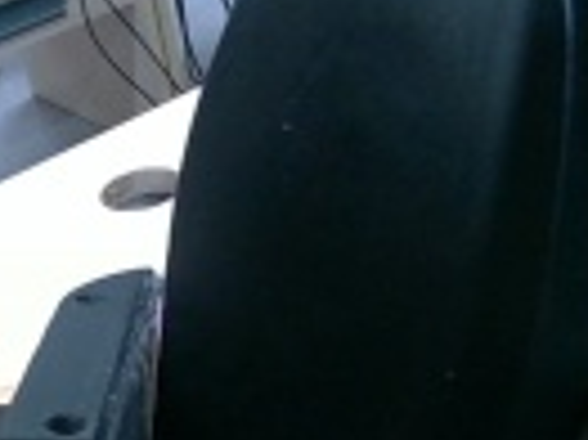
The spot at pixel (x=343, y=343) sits 3.0 inches from the camera.
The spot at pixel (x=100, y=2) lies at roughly 65.8 inches from the camera.
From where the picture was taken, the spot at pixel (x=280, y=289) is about 3.2 inches away.
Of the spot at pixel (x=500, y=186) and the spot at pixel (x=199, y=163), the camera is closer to the spot at pixel (x=500, y=186).
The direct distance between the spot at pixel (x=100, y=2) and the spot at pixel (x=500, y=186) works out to 66.1 inches.
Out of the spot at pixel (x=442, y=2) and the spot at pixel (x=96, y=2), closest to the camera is the spot at pixel (x=442, y=2).
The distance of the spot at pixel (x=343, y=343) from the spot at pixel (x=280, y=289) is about 0.3 inches.
